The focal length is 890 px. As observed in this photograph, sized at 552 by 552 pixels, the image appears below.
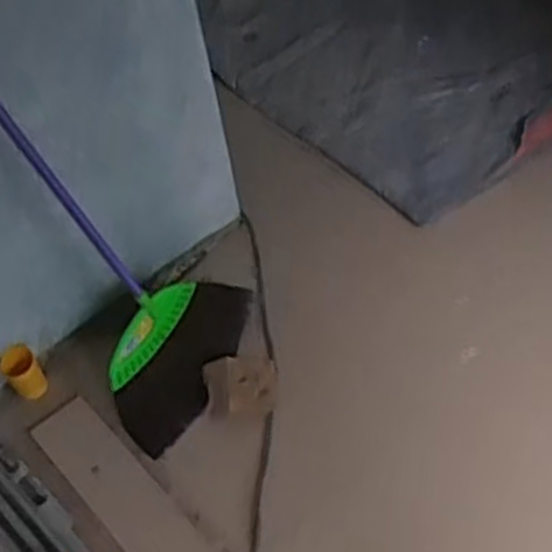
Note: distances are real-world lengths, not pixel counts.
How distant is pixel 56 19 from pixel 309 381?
0.75m

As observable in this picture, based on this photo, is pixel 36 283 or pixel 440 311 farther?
pixel 440 311

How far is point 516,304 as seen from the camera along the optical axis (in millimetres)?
1773

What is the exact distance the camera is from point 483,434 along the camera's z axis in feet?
5.36

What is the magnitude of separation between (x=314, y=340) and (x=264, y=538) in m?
0.39

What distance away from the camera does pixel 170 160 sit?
1703 mm

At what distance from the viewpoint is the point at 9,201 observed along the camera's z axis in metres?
1.42

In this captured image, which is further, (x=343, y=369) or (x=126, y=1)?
(x=343, y=369)

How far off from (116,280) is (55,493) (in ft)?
1.27

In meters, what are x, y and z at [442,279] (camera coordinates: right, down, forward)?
(0.337, 0.008, 1.795)

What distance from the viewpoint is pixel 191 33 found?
1595 millimetres

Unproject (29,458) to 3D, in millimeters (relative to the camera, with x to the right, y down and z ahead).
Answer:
(-435, 323, 1572)

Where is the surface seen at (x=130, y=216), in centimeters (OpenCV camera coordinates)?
(-27.3, -11.0, 168.6)

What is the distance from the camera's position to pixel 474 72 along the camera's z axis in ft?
7.07

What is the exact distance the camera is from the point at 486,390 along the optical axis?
166.8 centimetres

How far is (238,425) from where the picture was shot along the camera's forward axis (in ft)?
4.95

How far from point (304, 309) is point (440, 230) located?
384 millimetres

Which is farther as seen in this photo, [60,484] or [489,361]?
[489,361]

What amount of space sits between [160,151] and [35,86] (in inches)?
10.92

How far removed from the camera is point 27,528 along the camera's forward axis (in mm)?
1432

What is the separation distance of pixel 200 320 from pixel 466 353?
514 mm
